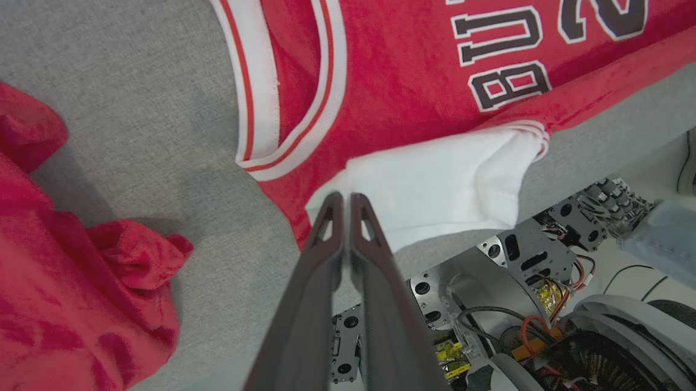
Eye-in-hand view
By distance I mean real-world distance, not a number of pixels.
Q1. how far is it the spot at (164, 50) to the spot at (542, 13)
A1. 22.4 cm.

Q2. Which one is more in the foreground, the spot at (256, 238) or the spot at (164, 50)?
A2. The spot at (164, 50).

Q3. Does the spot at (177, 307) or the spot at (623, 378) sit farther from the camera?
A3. The spot at (623, 378).

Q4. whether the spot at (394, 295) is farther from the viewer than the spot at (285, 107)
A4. No.

